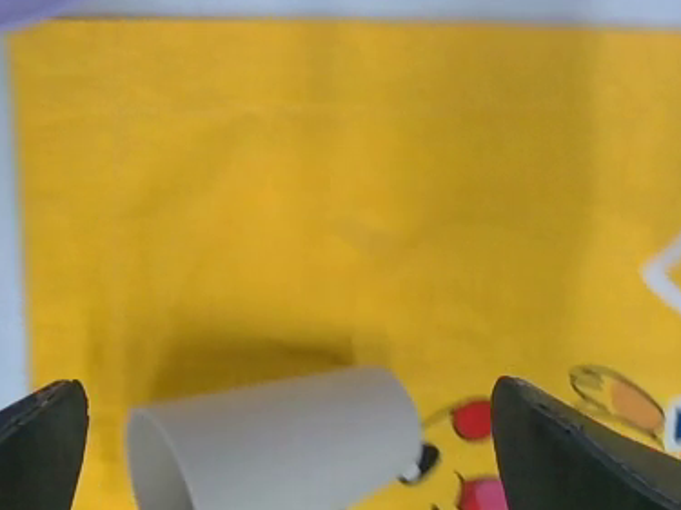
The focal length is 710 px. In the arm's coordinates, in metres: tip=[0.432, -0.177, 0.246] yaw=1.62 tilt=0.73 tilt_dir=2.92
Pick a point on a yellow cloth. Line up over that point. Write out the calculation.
Yellow cloth: pixel (456, 205)
Going straight down, the gripper lands at: (189, 272)
Offset right in the image: about 0.146 m
Offset up in the image: about 0.033 m
Image right, in the arm's axes = (cos(yaw), sin(yaw)) = (cos(1.62), sin(1.62)) = (-0.049, 0.999)
Image up, in the arm's axes = (-sin(yaw), cos(yaw)) = (-0.999, -0.049)
Move = offset right * image right + offset up * image up = 0.146 * (-0.049, 0.999) + 0.033 * (-0.999, -0.049) = (-0.040, 0.144) m
New position = tip + move = (0.432, -0.177) + (-0.040, 0.144) = (0.392, -0.033) m
Length of the move = sqrt((-0.040)^2 + 0.144^2) = 0.149 m
Lined up to begin with (within 0.02 m)? 0.149 >= 0.02, so no
